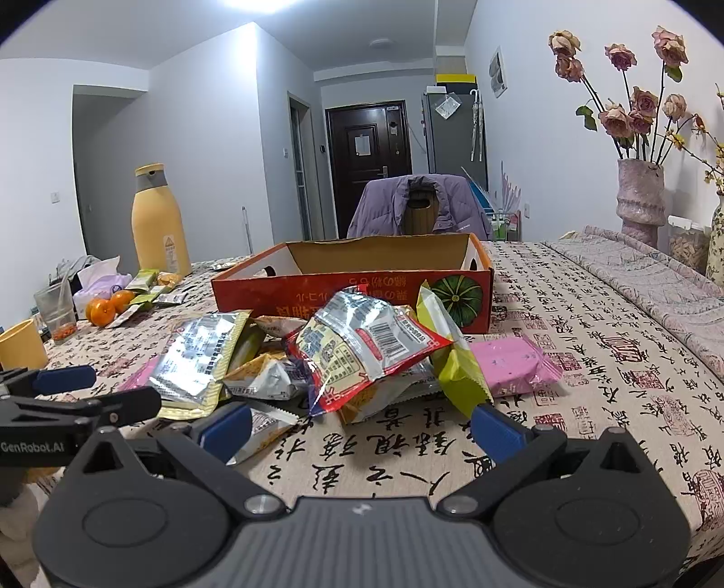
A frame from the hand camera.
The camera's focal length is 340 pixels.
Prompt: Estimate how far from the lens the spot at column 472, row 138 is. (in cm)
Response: Estimated at 267.0 centimeters.

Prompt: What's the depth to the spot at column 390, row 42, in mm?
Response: Somewhere near 2886 millimeters.

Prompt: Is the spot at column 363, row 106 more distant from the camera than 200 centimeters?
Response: Yes

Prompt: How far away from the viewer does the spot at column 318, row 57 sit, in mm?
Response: The spot at column 318, row 57 sits about 3212 millimeters away.

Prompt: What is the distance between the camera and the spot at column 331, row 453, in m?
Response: The depth is 0.207 meters.

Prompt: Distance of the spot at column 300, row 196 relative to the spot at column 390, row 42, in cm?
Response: Around 223.5 centimeters.

